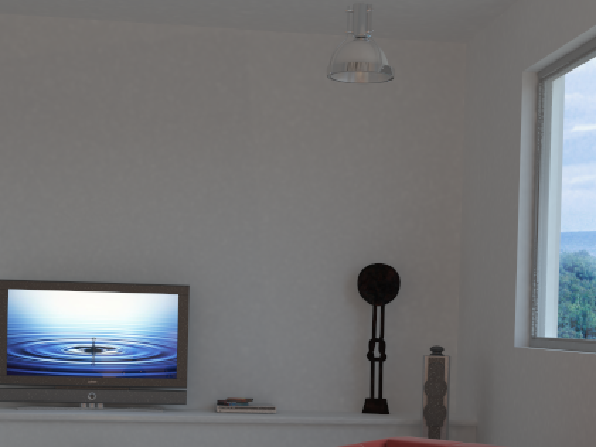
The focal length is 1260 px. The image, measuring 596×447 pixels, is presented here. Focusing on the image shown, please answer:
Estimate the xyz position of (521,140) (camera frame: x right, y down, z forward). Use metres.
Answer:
(1.46, -0.54, 8.25)

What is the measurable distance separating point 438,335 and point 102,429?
267cm

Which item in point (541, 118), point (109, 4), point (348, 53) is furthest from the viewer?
point (109, 4)

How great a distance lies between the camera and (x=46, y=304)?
9031mm

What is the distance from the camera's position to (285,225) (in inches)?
375

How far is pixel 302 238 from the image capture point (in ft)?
31.3

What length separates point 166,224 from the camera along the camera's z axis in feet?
30.9

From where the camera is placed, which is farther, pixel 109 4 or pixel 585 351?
pixel 109 4

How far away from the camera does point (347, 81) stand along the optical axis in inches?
287

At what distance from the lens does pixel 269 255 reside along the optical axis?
950 cm

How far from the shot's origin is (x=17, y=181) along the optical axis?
931 centimetres

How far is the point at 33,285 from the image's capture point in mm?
9028

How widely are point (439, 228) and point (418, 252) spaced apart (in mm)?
251

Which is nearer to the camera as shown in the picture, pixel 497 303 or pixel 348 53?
pixel 348 53

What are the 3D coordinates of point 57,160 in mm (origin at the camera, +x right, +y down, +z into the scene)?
(-1759, -452, 9356)

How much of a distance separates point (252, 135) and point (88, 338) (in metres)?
1.96

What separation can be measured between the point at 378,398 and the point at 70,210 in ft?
8.76

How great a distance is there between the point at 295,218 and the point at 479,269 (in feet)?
4.78

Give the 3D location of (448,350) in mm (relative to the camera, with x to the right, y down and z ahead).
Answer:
(1159, 976, 9615)

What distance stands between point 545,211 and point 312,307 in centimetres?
219

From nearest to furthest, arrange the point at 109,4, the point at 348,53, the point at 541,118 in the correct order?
the point at 348,53 < the point at 541,118 < the point at 109,4

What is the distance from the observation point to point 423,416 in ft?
28.3

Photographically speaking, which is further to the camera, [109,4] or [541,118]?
[109,4]
